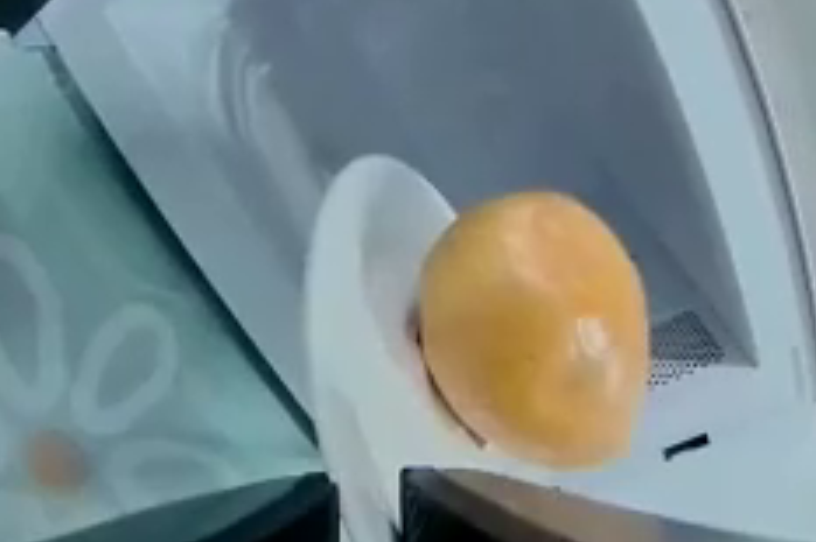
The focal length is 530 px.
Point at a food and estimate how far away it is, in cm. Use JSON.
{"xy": [534, 298], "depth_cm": 10.7}
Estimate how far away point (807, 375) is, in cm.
20.0
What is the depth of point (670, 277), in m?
0.296
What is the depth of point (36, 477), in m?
0.140
